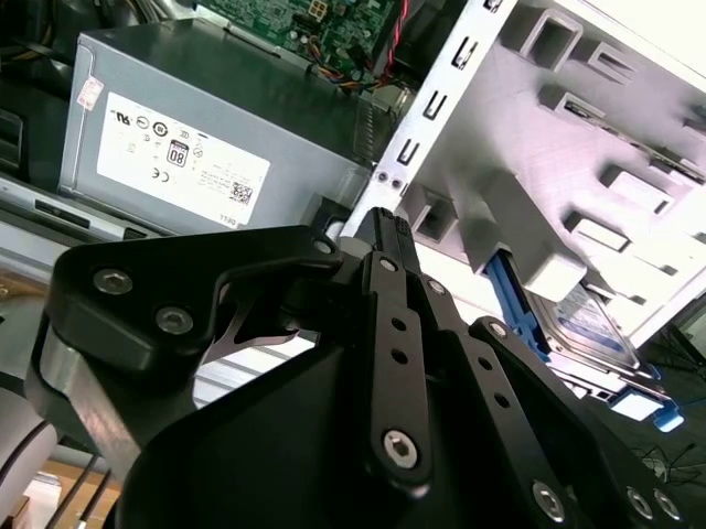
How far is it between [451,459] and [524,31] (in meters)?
0.297

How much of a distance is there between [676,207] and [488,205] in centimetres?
17.1

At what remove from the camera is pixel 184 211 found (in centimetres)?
22.3

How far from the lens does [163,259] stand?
8.5 cm

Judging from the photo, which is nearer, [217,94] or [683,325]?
[217,94]

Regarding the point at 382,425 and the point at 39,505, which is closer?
the point at 382,425

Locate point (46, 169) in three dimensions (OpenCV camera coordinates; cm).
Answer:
(-17.0, -5.2, 24.0)

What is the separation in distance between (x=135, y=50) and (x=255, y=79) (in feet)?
0.220

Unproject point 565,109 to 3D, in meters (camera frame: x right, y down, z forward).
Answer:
(0.154, -0.110, 0.312)

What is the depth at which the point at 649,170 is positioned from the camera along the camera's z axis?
1.164 ft

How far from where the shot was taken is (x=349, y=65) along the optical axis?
1.023ft

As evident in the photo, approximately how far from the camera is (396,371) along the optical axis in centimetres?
7.9

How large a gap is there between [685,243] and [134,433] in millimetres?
478

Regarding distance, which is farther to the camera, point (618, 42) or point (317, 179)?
point (618, 42)

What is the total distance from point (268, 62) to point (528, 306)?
0.245m

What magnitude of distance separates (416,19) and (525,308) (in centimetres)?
20.3

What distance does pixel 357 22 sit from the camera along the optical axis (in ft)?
0.976

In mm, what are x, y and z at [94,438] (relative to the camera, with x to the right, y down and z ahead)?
(-43, 30, 72)

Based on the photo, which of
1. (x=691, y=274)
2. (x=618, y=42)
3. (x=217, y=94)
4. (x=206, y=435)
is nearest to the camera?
(x=206, y=435)

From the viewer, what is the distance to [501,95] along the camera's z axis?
1.087 feet

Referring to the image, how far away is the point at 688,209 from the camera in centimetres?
38.0

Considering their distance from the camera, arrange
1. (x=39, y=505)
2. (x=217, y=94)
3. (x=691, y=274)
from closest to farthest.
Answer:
(x=217, y=94), (x=691, y=274), (x=39, y=505)

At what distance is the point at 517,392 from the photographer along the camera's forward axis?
105mm
